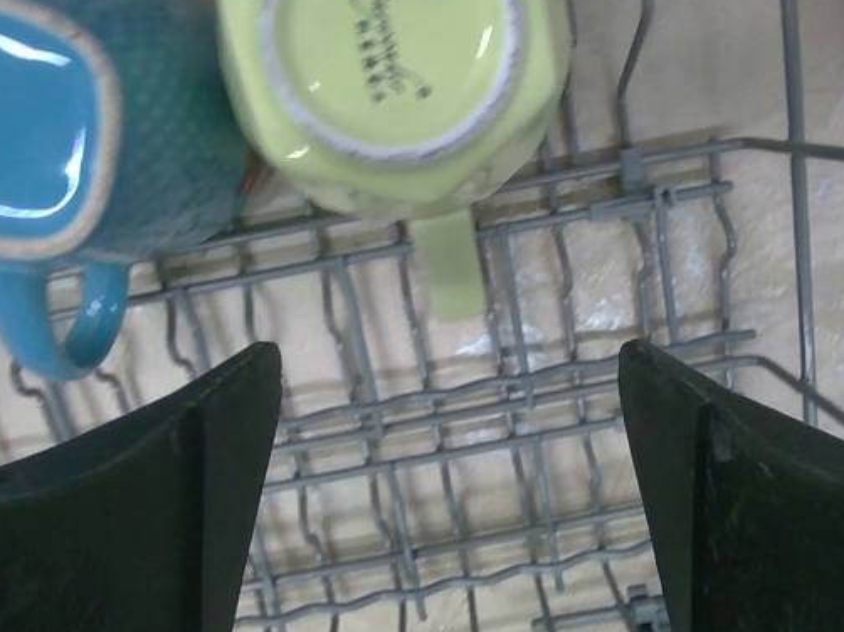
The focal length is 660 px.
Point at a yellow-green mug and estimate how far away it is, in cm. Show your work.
Location: (395, 26)
Opposite edges: (219, 13), (544, 132)
Size in the image = √((544 - 219)² + (132 - 13)²) = 346 px
Physical size ≈ 6.5 cm
Distance from the camera = focal length · physical size / size in the image = 660 · 6.5 / 346 = 12.4 cm
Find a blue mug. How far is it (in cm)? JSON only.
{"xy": [74, 138], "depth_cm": 12.7}
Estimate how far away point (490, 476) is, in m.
0.27
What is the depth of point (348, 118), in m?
0.12
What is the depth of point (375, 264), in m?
0.25
